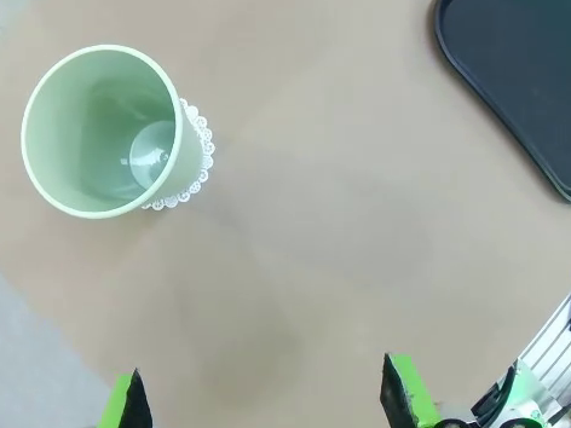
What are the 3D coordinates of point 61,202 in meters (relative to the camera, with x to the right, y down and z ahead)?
(-0.107, -0.006, 0.191)

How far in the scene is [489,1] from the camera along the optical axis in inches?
14.26

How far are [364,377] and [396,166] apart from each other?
18.5cm

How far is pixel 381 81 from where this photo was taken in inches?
14.20

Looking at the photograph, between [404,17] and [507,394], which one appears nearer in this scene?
[404,17]

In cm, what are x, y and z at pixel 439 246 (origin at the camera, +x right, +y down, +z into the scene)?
(13.5, 2.7, 36.7)

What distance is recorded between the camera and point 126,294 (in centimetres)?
34.5

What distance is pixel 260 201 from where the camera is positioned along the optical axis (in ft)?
1.160

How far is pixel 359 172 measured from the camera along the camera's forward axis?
0.360 m

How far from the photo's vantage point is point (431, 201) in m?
0.366

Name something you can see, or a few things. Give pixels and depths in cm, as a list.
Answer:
- green cup (103,131): 28.3 cm

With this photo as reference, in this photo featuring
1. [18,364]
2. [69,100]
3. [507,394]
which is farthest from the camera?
[18,364]

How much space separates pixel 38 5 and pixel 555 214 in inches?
21.05

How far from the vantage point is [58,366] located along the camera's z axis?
3.237 feet

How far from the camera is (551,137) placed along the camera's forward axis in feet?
1.209

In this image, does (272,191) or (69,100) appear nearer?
(69,100)

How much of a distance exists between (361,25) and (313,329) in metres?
0.265

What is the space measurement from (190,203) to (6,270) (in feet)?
0.595
